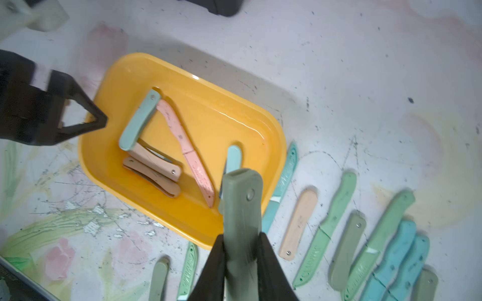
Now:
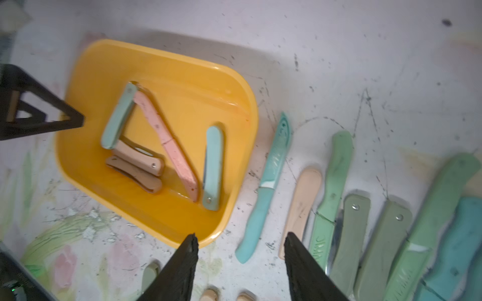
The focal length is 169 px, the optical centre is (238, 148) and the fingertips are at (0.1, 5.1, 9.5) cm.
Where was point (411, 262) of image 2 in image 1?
[366, 260]
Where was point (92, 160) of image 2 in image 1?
[109, 160]
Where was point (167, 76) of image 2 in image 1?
[193, 92]
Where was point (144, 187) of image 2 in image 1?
[164, 191]
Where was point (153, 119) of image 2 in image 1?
[176, 129]
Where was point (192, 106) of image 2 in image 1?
[214, 123]
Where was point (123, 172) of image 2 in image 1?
[143, 175]
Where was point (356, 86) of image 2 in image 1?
[348, 132]
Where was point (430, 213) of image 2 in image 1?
[382, 228]
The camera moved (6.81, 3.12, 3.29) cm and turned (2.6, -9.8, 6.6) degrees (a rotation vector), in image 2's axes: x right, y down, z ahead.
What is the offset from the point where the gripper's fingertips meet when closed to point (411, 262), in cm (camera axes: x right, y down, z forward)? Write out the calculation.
Same point in image 1: (366, 260)
Lens distortion: small
With the camera's turn undone = (366, 260) rotated by (-2.6, 9.8, -6.6) degrees = (441, 272)
Shift in x = 441 - 411 = 30 px
Pixels from centre = 441 - 238 = 203 px
Depth = (focal length * move right - pixels from centre * move ahead) / shift = (169 * 6.81 - 203 * 3.29) / 30 = (1150.89 - 667.87) / 30 = 483.02 / 30 = 16.1 cm
Right of the camera ~ 16.5 cm
Down from the camera ~ 10.2 cm
From the fingertips = (right, down, depth) - fingertips = (16.5, 10.2, 16.1) - (0.1, 5.1, 9.5) = (16.4, 5.1, 6.6) cm
If I closed now, would that point be between the fingertips? no
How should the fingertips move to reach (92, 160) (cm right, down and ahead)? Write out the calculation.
Same point in image 1: (109, 160)
Lens distortion: small
With the camera's turn undone = (109, 160) rotated by (-2.6, 9.8, -6.6) degrees = (152, 178)
Shift in x = 152 - 92 = 60 px
Pixels from centre = 152 - 238 = -86 px
Depth = (focal length * move right - pixels from centre * move ahead) / shift = (169 * 6.81 - (-86) * 3.29) / 60 = (1150.89 - (-282.94)) / 60 = 1433.83 / 60 = 23.9 cm
Right of the camera = (x - centre x) * depth / focal length = (92 - 238) * 23.9 / 169 = -20.6 cm
Down from the camera = (y - centre y) * depth / focal length = (160 - 148) * 23.9 / 169 = 1.7 cm
From the fingertips = (right, down, depth) - fingertips = (-20.6, 1.7, 23.9) - (0.1, 5.1, 9.5) = (-20.7, -3.4, 14.4) cm
If I closed now, would that point be between the fingertips? no
